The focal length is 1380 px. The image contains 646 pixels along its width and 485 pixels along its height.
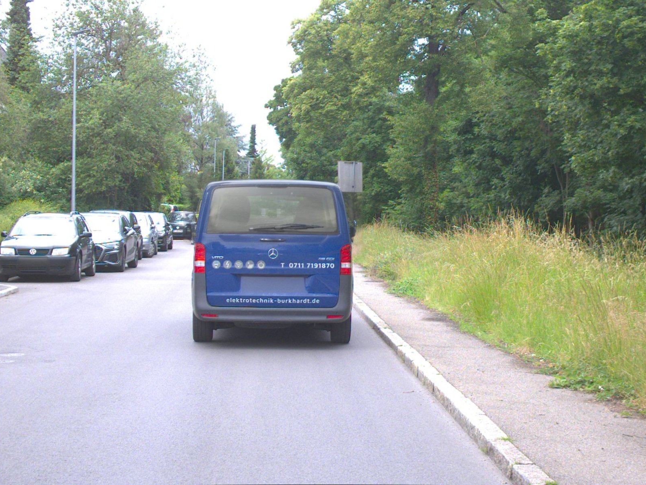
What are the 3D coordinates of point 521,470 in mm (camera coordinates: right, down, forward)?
(1127, 1288, 7891)

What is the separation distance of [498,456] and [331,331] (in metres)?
7.32

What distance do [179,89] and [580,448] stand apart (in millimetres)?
64164

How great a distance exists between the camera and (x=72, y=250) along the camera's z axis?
28.6 meters

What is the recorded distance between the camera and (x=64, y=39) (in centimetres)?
7184

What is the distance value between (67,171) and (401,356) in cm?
5476

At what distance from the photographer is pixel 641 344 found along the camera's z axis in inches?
445

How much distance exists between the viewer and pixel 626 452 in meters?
8.70

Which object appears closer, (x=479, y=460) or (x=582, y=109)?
(x=479, y=460)

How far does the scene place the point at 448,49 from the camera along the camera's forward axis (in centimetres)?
4793

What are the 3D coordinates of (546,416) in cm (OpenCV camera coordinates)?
(163, 127, 1014)

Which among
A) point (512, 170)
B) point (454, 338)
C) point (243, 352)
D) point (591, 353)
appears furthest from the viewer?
point (512, 170)

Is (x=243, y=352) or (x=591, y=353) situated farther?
(x=243, y=352)

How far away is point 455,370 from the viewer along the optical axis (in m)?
12.9

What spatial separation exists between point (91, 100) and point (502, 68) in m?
28.1

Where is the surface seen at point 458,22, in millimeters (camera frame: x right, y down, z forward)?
(4361, -7020, 44575)

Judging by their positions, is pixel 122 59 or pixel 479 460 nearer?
pixel 479 460

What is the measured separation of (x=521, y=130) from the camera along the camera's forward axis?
53280 millimetres

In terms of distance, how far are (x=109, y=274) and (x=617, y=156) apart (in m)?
12.2

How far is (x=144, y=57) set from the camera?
71.5 metres

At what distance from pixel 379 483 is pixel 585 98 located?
85.6 ft

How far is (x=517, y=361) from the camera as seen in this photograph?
46.8ft

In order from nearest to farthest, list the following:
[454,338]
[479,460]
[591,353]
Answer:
[479,460], [591,353], [454,338]
